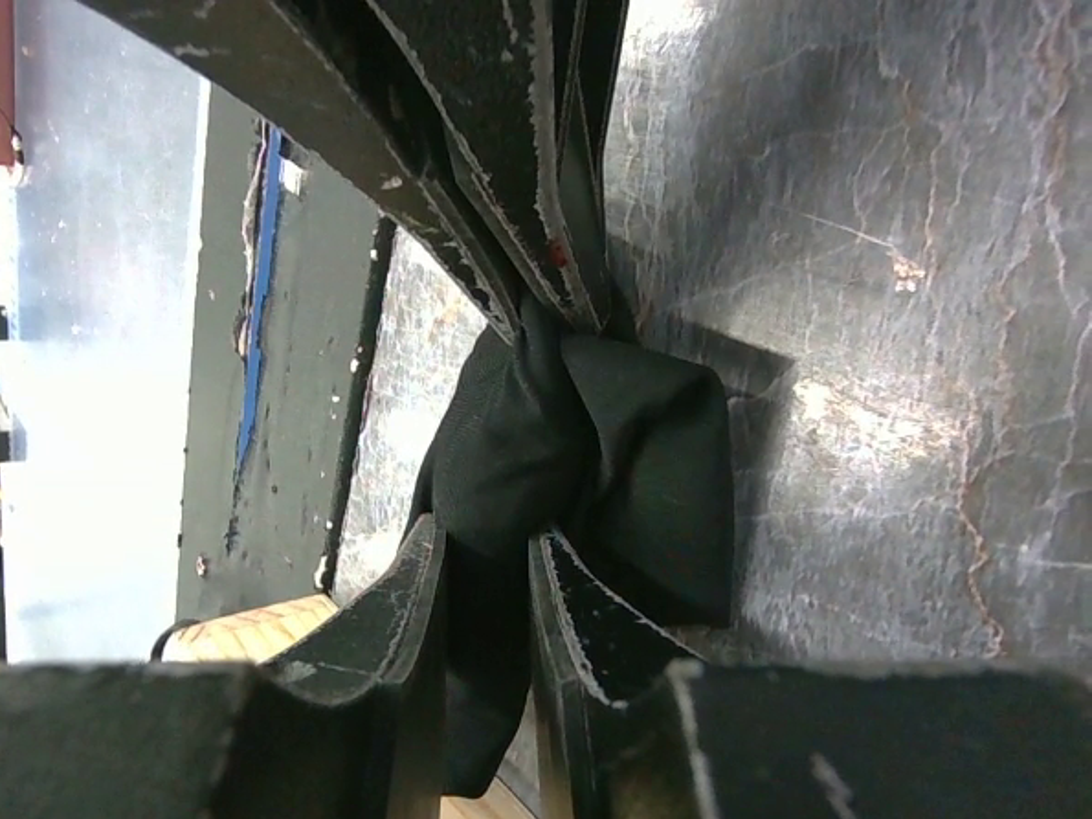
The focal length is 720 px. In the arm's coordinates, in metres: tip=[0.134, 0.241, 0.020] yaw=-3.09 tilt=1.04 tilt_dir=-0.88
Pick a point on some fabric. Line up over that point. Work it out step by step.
Fabric: at (591, 436)
Going straight down, the gripper lands at: (537, 531)
Error right in the image ≈ 0.027 m
Error up in the image ≈ 0.024 m
Image right, in the arm's axes = (cos(yaw), sin(yaw)) = (cos(-3.09), sin(-3.09)) = (-0.999, -0.052)
Image up, in the arm's axes = (-sin(yaw), cos(yaw)) = (0.052, -0.999)
Move = error right * image right + error up * image up = 0.027 * (-0.999, -0.052) + 0.024 * (0.052, -0.999) = (-0.026, -0.025) m
New position = tip + move = (0.134, 0.241) + (-0.026, -0.025) = (0.108, 0.216) m
Length of the move = sqrt((-0.026)^2 + (-0.025)^2) = 0.036 m
Lined up already (within 0.02 m)? 0.036 >= 0.02, so no
